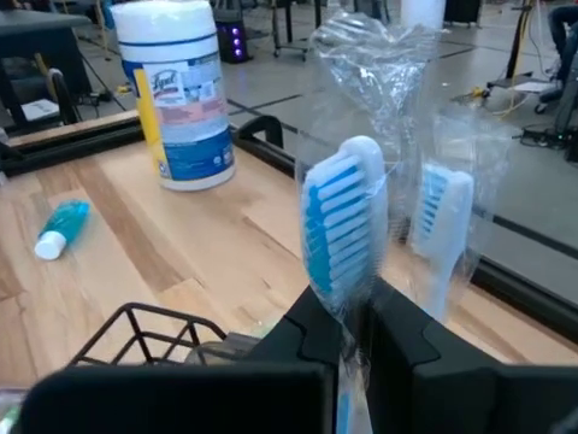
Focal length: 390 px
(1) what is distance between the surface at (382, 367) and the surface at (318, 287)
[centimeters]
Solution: Around 2.0 cm, point to point.
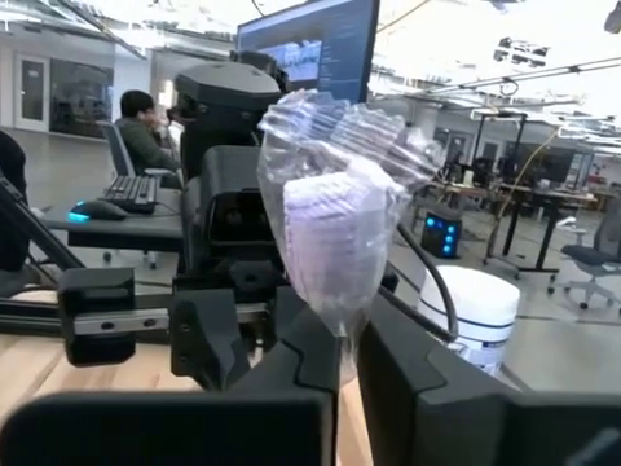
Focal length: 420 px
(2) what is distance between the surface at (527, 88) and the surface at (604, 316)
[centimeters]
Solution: Around 288.6 cm, point to point.
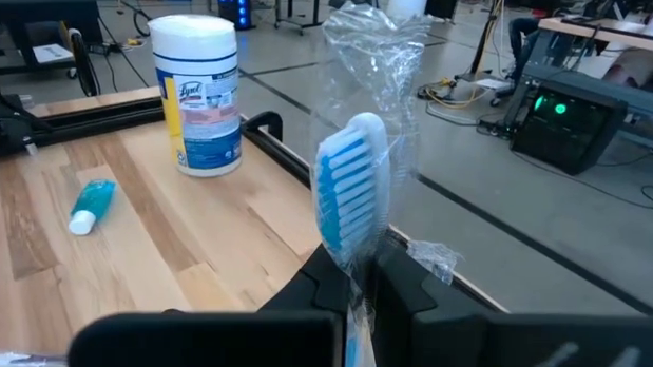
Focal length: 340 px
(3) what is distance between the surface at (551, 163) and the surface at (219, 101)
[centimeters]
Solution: Around 269.9 cm, point to point.
